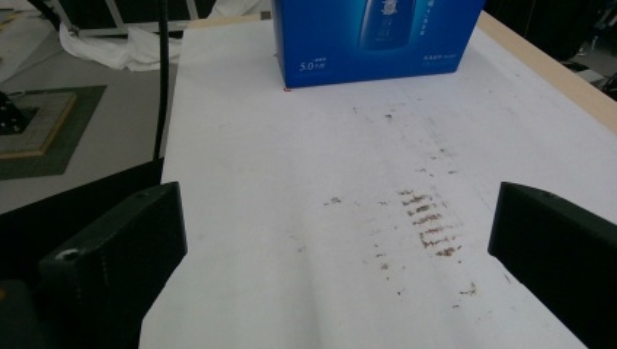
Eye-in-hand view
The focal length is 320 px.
The segment joining the blue box located at column 374, row 37 and pixel column 284, row 204 has a length of 23.9 centimeters.
The distance between the lens and pixel column 597, row 317 is 6.5 centimeters.
From where the picture was taken, pixel column 284, row 204 is about 29.4 centimeters away.
The depth of pixel column 309, row 95 exceeds that of pixel column 590, row 269 by 34.5 centimeters.
Taking depth into account, pixel column 58, row 71 and pixel column 309, row 95 are 190.1 centimeters apart.
Looking through the camera, the blue box located at column 374, row 37 is about 38.5 centimeters away.
The camera's distance to pixel column 58, row 71 comes out to 168.5 centimeters.
